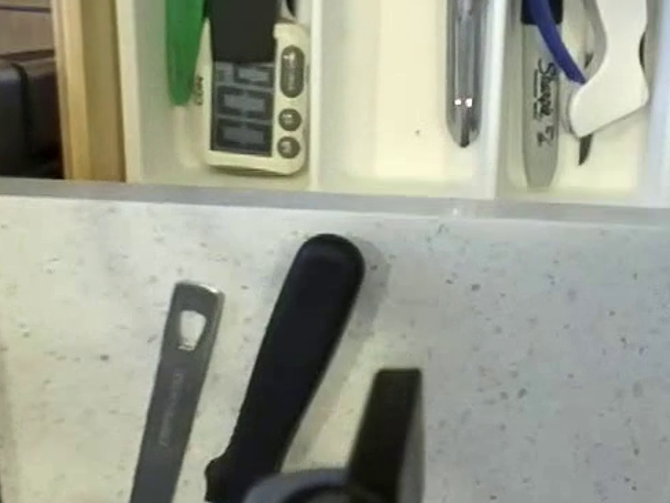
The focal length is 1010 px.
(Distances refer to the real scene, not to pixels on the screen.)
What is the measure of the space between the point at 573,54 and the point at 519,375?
0.203 m

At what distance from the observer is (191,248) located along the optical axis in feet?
1.477

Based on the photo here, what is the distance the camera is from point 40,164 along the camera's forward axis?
0.544m

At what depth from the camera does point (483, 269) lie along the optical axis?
0.437m

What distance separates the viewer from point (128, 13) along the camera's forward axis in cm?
53.9

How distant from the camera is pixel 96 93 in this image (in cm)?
53.1

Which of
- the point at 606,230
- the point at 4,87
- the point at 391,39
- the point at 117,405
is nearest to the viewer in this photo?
the point at 606,230

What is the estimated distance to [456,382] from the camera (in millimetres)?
444

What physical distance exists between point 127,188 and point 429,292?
0.144 meters

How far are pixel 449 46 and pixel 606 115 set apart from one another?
9.6cm

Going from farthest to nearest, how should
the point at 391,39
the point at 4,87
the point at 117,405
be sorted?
the point at 391,39, the point at 4,87, the point at 117,405

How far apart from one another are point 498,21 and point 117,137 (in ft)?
0.683

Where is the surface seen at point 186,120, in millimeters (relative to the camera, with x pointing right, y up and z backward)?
(-80, 72, -584)

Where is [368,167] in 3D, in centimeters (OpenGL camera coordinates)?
(2.0, 4.8, -59.2)

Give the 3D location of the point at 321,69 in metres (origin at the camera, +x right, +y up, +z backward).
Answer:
(-0.006, 0.099, -0.568)

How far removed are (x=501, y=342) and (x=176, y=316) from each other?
0.467 ft

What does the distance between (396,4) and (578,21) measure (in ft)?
0.328

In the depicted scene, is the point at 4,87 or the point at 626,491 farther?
the point at 4,87

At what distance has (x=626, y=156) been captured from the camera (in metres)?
0.569

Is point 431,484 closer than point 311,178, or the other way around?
point 431,484

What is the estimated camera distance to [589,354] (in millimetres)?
434

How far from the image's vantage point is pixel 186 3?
56.3cm
